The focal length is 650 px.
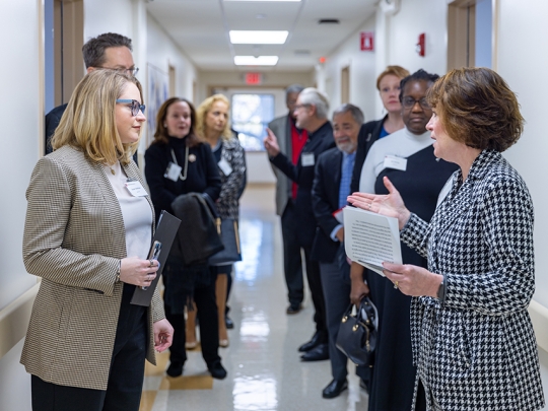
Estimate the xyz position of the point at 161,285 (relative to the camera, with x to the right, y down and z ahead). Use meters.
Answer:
(-1.12, 0.80, 6.58)

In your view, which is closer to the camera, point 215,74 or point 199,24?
point 199,24

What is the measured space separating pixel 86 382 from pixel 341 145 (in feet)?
7.63

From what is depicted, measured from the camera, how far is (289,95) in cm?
608

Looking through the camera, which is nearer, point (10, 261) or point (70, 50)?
point (10, 261)

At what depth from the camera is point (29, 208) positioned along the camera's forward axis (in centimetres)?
182

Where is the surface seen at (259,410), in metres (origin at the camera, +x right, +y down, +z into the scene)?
(-0.08, 1.10, 3.53)

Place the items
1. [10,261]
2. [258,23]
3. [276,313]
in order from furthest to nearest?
[258,23] → [276,313] → [10,261]

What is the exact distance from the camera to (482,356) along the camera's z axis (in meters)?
1.68

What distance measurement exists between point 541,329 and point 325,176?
1.72 meters

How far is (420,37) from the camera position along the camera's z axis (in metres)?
5.09

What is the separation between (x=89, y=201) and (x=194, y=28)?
721 centimetres

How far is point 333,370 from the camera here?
3779mm

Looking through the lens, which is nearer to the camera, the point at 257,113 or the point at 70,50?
the point at 70,50

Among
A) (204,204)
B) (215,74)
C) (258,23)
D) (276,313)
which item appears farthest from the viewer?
(215,74)

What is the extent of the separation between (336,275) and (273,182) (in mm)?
15269

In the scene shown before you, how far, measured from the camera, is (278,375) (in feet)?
13.5

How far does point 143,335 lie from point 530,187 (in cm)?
166

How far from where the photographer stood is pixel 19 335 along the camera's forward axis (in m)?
2.30

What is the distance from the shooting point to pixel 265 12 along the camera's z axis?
7.37m

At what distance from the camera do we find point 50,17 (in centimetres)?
392

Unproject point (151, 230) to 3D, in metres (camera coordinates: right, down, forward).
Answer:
(-0.40, 0.08, 2.12)

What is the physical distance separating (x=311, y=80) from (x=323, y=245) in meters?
12.7
